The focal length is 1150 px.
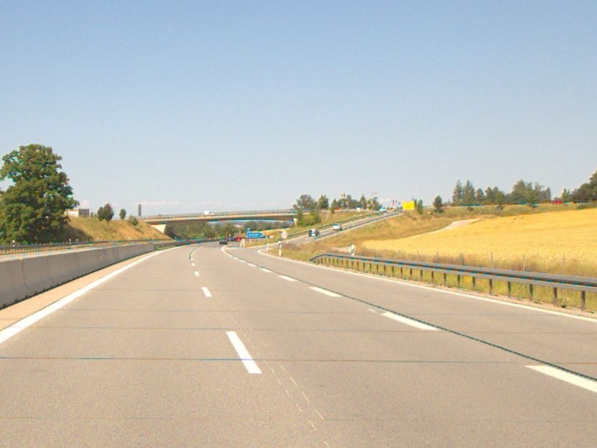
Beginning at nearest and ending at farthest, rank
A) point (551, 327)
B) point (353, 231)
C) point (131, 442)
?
1. point (131, 442)
2. point (551, 327)
3. point (353, 231)

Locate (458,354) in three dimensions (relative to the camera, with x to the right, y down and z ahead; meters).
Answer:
(2.15, 1.69, 15.75)

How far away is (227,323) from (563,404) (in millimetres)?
10446

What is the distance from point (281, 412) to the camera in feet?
33.7

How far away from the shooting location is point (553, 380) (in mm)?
13164

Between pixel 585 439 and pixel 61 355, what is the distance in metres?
7.78

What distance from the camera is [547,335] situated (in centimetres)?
1923

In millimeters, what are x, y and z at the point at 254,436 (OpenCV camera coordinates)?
(-351, 1602, 9062)

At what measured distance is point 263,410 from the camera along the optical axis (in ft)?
34.0

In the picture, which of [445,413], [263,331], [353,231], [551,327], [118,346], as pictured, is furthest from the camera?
[353,231]

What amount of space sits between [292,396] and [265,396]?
0.88 ft

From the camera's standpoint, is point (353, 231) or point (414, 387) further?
point (353, 231)

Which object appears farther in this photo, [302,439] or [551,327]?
[551,327]

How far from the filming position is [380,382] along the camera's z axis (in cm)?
1265

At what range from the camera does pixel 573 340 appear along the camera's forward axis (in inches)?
725

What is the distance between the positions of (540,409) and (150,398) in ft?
12.0

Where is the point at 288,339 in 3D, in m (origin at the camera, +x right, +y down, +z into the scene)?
(-0.16, 1.70, 17.74)

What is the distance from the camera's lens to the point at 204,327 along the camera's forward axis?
19857 mm

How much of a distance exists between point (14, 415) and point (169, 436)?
170 cm

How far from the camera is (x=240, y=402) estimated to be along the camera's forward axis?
10.9 metres

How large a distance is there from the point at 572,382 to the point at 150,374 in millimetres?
4711

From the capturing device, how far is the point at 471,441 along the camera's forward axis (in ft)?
29.6

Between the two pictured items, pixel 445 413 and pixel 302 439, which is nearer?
pixel 302 439
